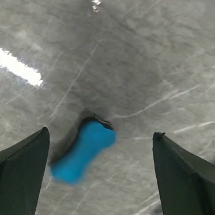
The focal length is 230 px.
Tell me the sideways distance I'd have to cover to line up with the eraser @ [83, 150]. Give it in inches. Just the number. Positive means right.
-0.8
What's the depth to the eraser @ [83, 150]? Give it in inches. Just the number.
8.4
